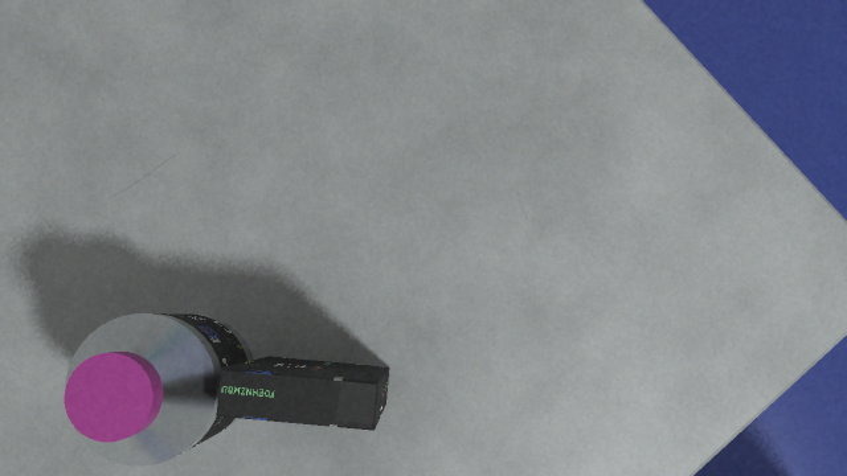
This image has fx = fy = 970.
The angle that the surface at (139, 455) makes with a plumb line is 33°.
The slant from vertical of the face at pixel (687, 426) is 90°.
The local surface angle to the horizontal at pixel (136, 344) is 58°.
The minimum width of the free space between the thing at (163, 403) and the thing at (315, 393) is 0.005 m.
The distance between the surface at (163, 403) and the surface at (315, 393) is 0.054 m.
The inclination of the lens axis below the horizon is 85°.
